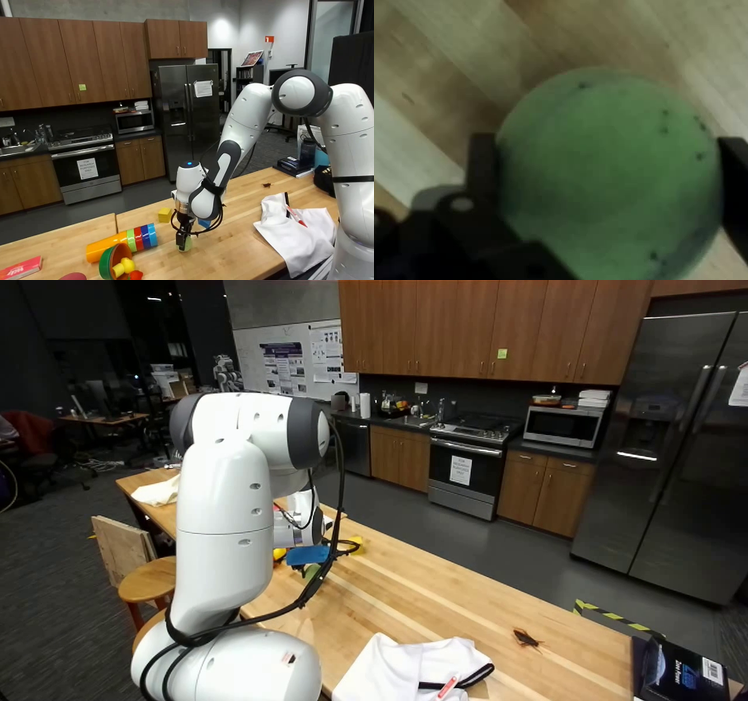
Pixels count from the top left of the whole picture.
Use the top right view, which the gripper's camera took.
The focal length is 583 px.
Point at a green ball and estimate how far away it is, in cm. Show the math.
Pixel: (606, 194)
Edges: (520, 101), (707, 252)
Size in pixels = sqrt((707 - 520)^2 + (252 - 101)^2) = 240 px
True size: about 6.3 cm
Depth = focal length * true size / size in pixels = 583 * 6.3 / 240 = 15.3 cm
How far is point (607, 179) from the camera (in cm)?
14.2
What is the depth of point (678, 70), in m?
0.196
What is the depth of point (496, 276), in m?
0.091
